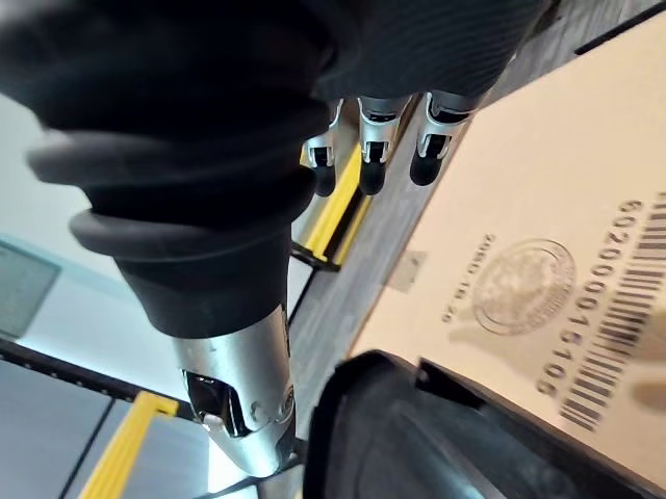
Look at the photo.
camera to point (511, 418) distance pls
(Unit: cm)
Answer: 13.5
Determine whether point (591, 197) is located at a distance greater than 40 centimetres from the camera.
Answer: No
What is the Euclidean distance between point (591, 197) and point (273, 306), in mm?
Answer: 181
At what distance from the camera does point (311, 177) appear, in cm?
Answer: 6.4
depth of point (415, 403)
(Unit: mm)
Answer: 194
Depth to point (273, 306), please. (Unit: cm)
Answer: 7.0
